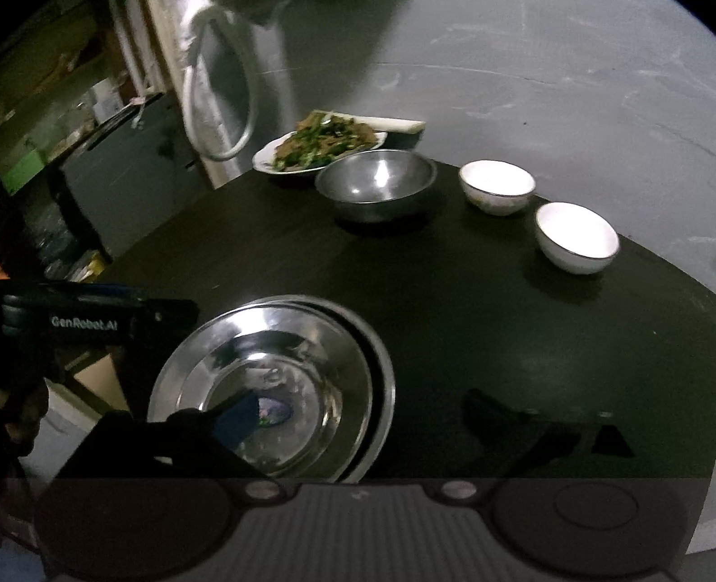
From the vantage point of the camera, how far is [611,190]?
281mm

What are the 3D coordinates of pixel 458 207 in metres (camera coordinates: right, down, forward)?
(0.111, -0.093, 0.356)

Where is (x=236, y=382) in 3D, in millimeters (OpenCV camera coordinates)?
(-90, 66, 231)

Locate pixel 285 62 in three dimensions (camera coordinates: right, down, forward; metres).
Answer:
(-0.134, -0.429, 0.516)

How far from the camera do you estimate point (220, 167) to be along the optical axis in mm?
719

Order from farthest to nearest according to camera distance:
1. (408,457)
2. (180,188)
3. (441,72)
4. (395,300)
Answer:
(180,188) > (441,72) > (395,300) > (408,457)

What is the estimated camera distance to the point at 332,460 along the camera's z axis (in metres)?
0.17

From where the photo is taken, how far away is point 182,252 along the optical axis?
1.264ft

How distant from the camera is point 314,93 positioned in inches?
20.79

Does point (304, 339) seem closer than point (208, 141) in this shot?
Yes

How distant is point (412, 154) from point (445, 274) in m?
0.15

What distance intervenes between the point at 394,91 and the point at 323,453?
1.482 ft

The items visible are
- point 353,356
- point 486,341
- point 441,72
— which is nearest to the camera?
point 353,356

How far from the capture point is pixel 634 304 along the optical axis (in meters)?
0.23

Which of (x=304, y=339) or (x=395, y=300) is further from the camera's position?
(x=395, y=300)

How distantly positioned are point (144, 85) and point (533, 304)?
6.002 feet

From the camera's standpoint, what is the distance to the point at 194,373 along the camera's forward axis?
0.23 metres

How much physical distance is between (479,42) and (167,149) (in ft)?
3.10

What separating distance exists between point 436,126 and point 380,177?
13.1 centimetres

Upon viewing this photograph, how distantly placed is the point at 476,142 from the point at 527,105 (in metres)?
0.09

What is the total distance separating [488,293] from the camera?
267mm

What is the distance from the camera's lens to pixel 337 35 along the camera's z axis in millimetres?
406

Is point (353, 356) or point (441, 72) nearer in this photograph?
point (353, 356)
